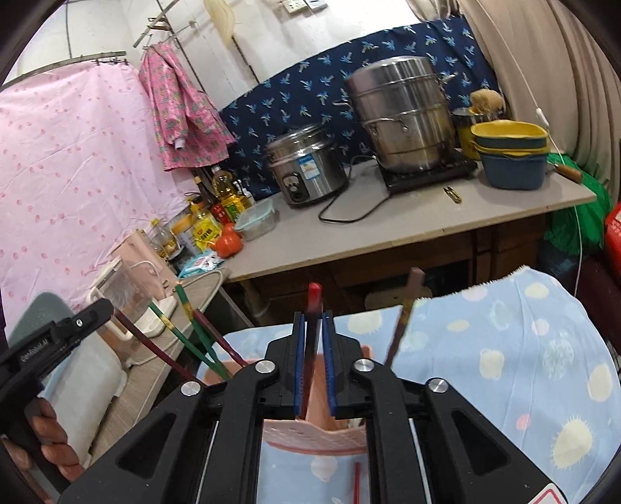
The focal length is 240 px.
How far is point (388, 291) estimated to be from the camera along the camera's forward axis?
97.2cm

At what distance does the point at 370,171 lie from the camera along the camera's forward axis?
89.1 centimetres

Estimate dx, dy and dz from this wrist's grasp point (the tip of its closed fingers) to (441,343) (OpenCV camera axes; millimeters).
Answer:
(166, 71, 138)

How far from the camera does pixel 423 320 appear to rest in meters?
0.329

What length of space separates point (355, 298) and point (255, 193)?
75.0 centimetres

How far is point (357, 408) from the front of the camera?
0.061 m

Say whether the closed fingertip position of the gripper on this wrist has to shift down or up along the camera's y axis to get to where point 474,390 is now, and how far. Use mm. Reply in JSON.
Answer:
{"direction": "down", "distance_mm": 116}

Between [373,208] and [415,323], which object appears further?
[373,208]

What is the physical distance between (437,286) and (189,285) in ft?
3.112

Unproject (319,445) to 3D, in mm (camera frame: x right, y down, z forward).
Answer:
(8, 200, 205)

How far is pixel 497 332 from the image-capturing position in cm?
23.2

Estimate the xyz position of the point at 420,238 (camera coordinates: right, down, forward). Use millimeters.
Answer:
(224, -46, 462)

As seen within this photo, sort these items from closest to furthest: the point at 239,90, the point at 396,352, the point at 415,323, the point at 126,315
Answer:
the point at 396,352 < the point at 415,323 < the point at 126,315 < the point at 239,90

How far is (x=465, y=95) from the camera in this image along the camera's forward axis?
588 millimetres

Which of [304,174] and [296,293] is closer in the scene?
[304,174]

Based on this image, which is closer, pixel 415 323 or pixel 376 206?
pixel 415 323

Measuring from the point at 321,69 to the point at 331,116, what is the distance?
8.42 inches

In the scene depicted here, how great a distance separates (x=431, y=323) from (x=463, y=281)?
0.549m

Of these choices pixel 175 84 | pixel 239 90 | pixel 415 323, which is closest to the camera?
pixel 415 323

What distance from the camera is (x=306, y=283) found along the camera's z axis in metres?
0.764

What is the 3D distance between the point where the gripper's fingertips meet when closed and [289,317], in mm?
782

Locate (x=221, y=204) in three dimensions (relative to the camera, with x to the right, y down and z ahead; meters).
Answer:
(-0.371, -0.234, 0.922)

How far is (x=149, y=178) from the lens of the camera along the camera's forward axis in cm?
83.2

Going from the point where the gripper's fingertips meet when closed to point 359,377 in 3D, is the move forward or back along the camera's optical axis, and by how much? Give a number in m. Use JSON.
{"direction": "back", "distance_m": 0.061}

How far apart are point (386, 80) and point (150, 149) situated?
38.75 inches

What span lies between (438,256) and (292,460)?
0.591 metres

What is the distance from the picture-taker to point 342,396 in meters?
0.063
